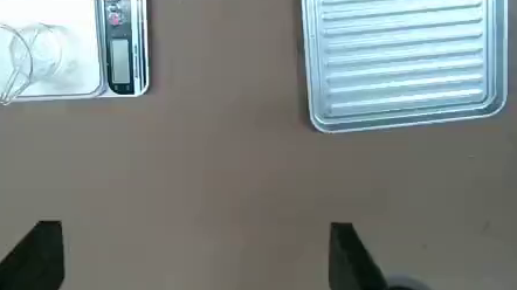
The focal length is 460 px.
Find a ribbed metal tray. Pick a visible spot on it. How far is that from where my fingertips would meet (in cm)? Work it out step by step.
Where the fingertips would meet: at (199, 229), depth ≈ 15.6 cm
Ribbed metal tray: at (406, 46), depth ≈ 57.9 cm
Forward = object depth - fingertip depth = 57.9 - 15.6 = 42.3 cm
Right of the fingertips ≈ 24.3 cm
Down from the fingertips ≈ -9.7 cm
Straight-line distance = sqrt(forward^2 + right^2 + down^2) = sqrt(42.3^2 + 24.3^2 + (-9.7)^2) = 49.7 cm
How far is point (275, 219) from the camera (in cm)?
61.6
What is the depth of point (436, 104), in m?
0.592
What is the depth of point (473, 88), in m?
0.589
